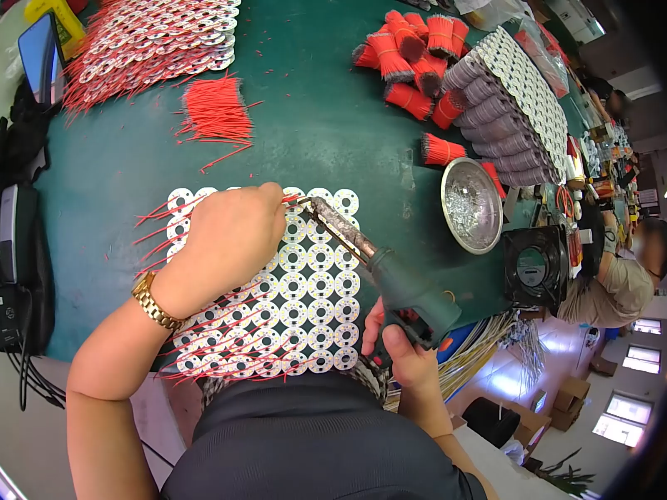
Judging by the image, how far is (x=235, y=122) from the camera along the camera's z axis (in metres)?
0.247

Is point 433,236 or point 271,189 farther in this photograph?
point 433,236

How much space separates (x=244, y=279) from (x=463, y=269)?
0.306m

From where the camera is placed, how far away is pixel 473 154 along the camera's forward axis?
36.7 cm

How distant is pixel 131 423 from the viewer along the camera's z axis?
0.167 m

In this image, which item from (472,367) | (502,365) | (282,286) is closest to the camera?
(282,286)

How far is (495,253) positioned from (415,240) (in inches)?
7.00

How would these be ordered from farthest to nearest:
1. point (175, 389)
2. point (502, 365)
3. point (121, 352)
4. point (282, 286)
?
1. point (502, 365)
2. point (175, 389)
3. point (282, 286)
4. point (121, 352)

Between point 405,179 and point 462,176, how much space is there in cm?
10.3

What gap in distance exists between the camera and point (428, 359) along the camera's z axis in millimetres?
223

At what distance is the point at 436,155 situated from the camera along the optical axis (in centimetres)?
30.6

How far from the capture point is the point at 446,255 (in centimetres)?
33.8

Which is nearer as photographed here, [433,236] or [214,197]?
[214,197]

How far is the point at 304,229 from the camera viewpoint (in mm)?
277

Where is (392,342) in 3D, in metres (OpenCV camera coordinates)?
(0.052, 0.078, 0.206)

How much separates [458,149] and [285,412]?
1.274 ft

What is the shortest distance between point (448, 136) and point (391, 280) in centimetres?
29.6

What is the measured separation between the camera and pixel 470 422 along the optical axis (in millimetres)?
1241

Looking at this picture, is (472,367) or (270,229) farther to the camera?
(472,367)

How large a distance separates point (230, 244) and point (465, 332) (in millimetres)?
1130

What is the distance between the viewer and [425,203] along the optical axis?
0.325 meters

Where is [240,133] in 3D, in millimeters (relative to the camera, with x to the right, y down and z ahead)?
(-101, -131, 252)

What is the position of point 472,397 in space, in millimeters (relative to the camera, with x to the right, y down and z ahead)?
(1017, 1029, 1390)
